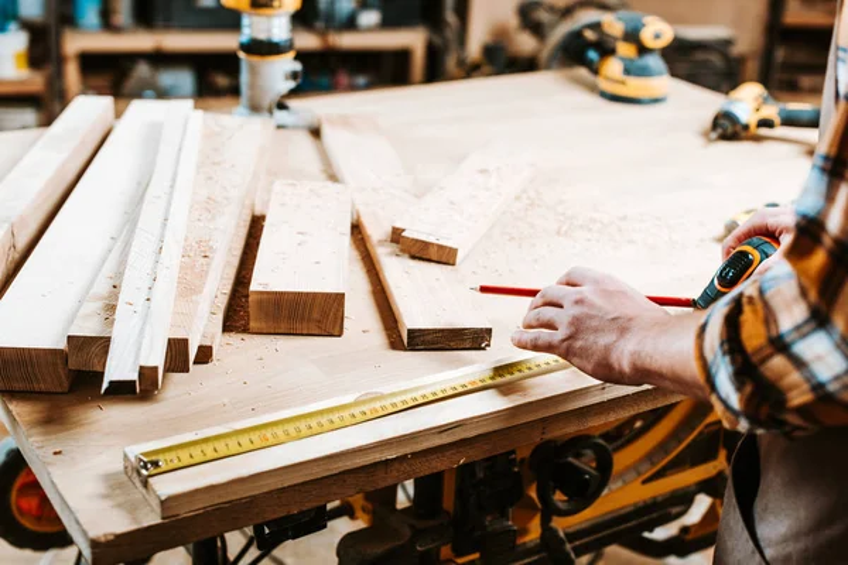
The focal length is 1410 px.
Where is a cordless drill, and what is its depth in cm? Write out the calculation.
Position in the image: (758, 113)
Edges: (713, 119), (820, 109)
Apparent span = √((820 - 713)² + (119 - 109)²) = 107 px
True span ≈ 13.5 cm
Depth = focal length × true span / apparent span = 1410 × 13.5 / 107 = 177.9 cm
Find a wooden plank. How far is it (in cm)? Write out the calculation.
Position in the image: (362, 439)
Edges: (142, 490), (646, 389)
Apparent span = √((646 - 142)² + (490 - 389)²) = 514 px
True span ≈ 37.9 cm
Depth = focal length × true span / apparent span = 1410 × 37.9 / 514 = 104.0 cm
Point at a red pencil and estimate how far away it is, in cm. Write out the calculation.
Position in the image: (536, 290)
Edges: (474, 287), (691, 304)
Apparent span = √((691 - 474)² + (304 - 287)²) = 218 px
True span ≈ 19.3 cm
Depth = focal length × true span / apparent span = 1410 × 19.3 / 218 = 124.8 cm
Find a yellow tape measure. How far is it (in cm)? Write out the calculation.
Position in the image: (334, 418)
Edges: (139, 465), (567, 363)
Apparent span = √((567 - 139)² + (465 - 363)²) = 440 px
True span ≈ 32.8 cm
Depth = focal length × true span / apparent span = 1410 × 32.8 / 440 = 105.1 cm
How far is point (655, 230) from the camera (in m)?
1.429
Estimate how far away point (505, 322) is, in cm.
122.4
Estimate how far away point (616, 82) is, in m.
1.903
